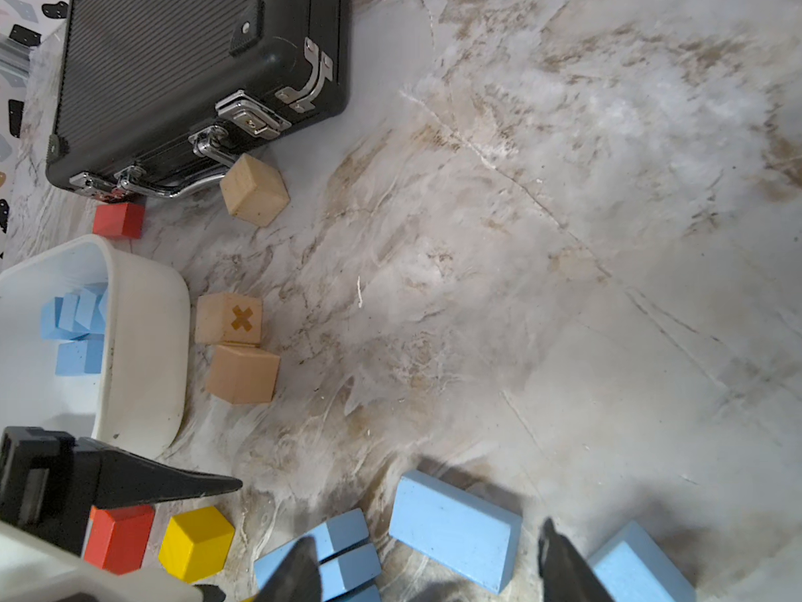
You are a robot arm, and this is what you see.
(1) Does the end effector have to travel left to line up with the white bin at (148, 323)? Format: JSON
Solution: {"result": true}
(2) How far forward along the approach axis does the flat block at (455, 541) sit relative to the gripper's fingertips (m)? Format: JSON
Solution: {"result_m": 0.074}
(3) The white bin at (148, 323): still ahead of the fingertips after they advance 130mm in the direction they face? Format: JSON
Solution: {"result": true}
